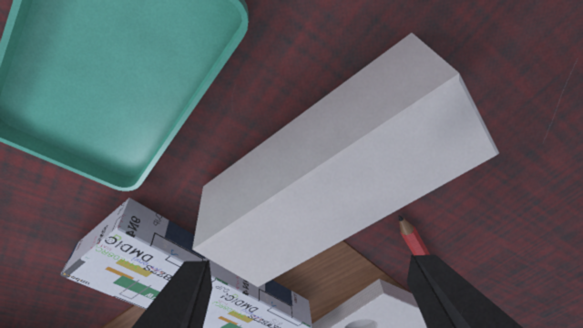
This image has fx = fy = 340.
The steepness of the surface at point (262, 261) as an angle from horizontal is 0°.
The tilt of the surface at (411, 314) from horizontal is 0°.
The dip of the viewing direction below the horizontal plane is 52°.
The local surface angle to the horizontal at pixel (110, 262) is 0°.
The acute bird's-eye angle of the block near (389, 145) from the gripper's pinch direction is 39°.
